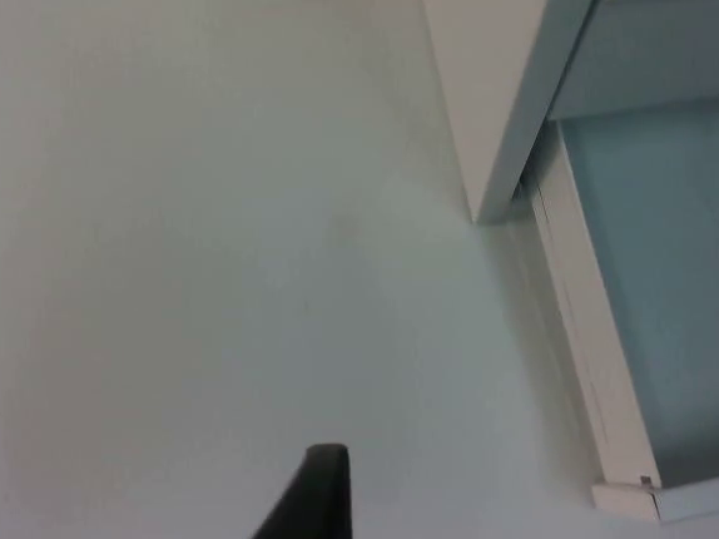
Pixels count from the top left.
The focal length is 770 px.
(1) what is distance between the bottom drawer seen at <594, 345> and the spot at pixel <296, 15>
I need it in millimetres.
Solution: 254
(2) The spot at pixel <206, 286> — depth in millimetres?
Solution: 392
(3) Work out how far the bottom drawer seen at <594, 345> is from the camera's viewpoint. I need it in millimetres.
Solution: 343
